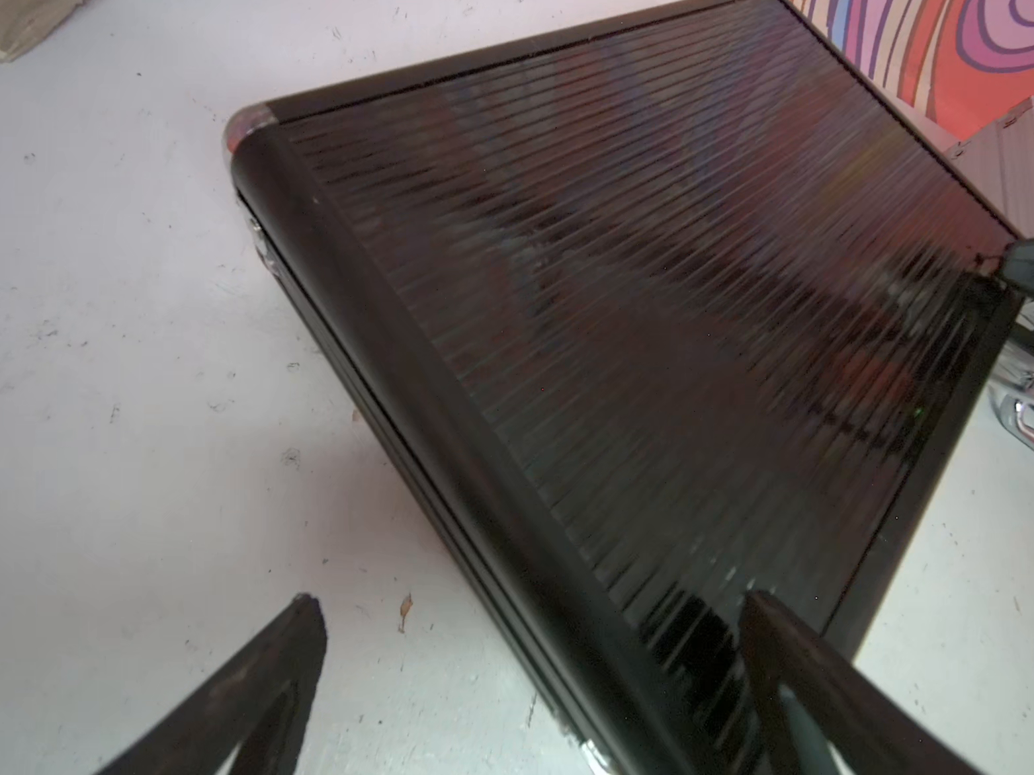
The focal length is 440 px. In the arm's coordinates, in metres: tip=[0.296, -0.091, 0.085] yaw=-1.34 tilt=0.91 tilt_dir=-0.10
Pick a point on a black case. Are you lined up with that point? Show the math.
Black case: at (643, 326)
Spot straight below the gripper: (445, 597)
Error right in the image ≈ 0.035 m
Error up in the image ≈ 0.071 m
Image right, in the arm's axes = (cos(yaw), sin(yaw)) = (cos(-1.34), sin(-1.34)) = (0.229, -0.973)
Image up, in the arm's axes = (-sin(yaw), cos(yaw)) = (0.973, 0.229)
Move = error right × image right + error up × image up = 0.035 × (0.229, -0.973) + 0.071 × (0.973, 0.229) = (0.077, -0.018) m
Goal = tip + move = (0.296, -0.091) + (0.077, -0.018) = (0.373, -0.109) m
Distance to move = √(0.077² + (-0.018)²) = 0.079 m
Lined up (within 0.02 m)? 0.079 ≥ 0.02, so no
